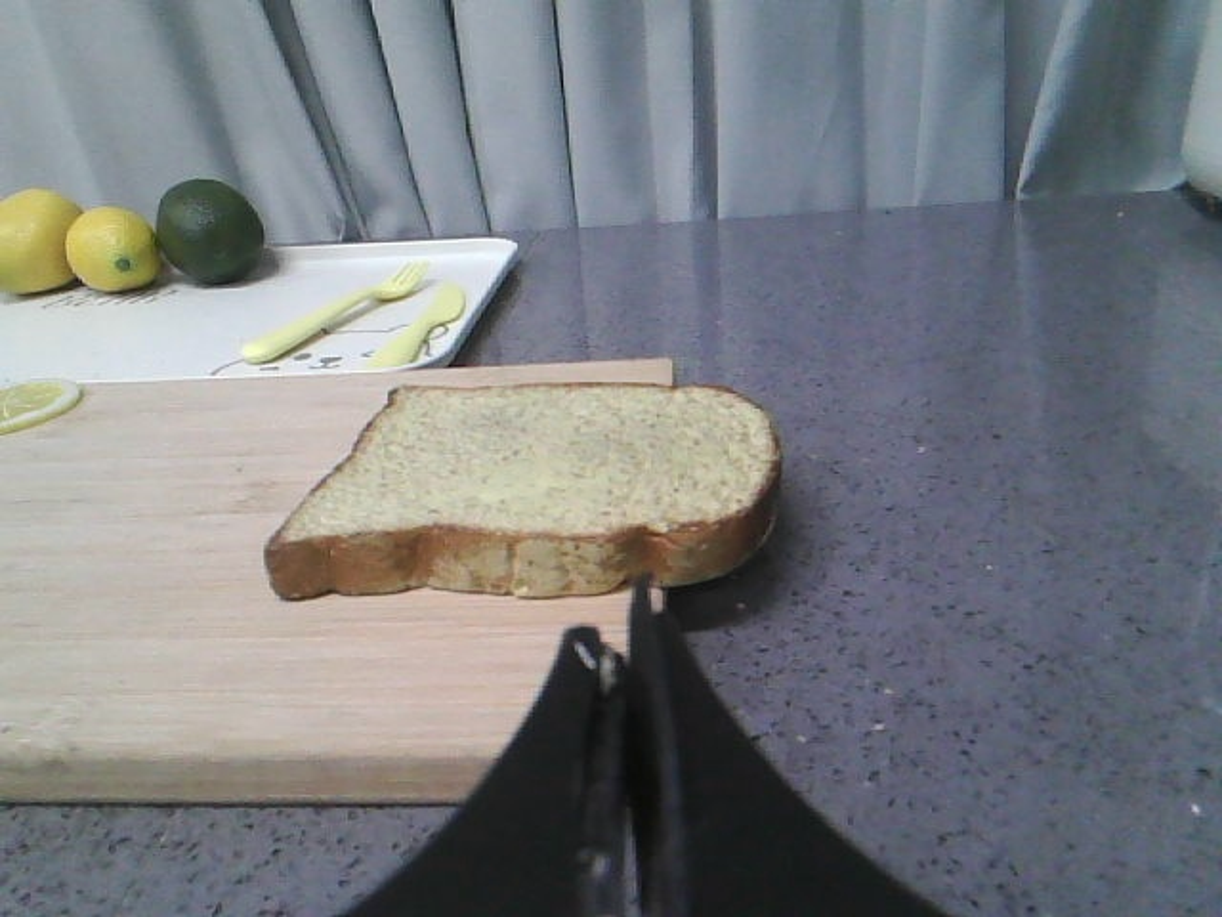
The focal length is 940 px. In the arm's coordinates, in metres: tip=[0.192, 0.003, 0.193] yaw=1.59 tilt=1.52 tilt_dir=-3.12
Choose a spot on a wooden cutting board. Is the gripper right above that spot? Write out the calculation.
Wooden cutting board: at (172, 612)
Going straight down, the gripper lands: below the picture
Offset right in the picture ≈ -0.132 m
Offset up in the picture ≈ 0.129 m
Picture right, in the arm's axes = (cos(yaw), sin(yaw)) = (cos(1.59), sin(1.59)) = (-0.019, 1.000)
Picture up, in the arm's axes = (-sin(yaw), cos(yaw)) = (-1.000, -0.019)
Move = offset right × picture right + offset up × picture up = -0.132 × (-0.019, 1.000) + 0.129 × (-1.000, -0.019) = (-0.126, -0.134) m
Target = tip + move = (0.192, 0.003) + (-0.126, -0.134) = (0.066, -0.131) m
Distance to move = √((-0.126)² + (-0.134)²) = 0.184 m
Lined up (within 0.02 m)? 0.184 ≥ 0.02, so no
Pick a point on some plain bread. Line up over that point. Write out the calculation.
Plain bread: at (543, 490)
Going straight down, the gripper lands: below the picture
Offset right in the picture ≈ -0.027 m
Offset up in the picture ≈ 0.152 m
Picture right, in the arm's axes = (cos(yaw), sin(yaw)) = (cos(1.59), sin(1.59)) = (-0.019, 1.000)
Picture up, in the arm's axes = (-sin(yaw), cos(yaw)) = (-1.000, -0.019)
Move = offset right × picture right + offset up × picture up = -0.027 × (-0.019, 1.000) + 0.152 × (-1.000, -0.019) = (-0.151, -0.030) m
Target = tip + move = (0.192, 0.003) + (-0.151, -0.030) = (0.041, -0.027) m
Distance to move = √((-0.151)² + (-0.030)²) = 0.154 m
Lined up already (within 0.02 m)? 0.154 ≥ 0.02, so no
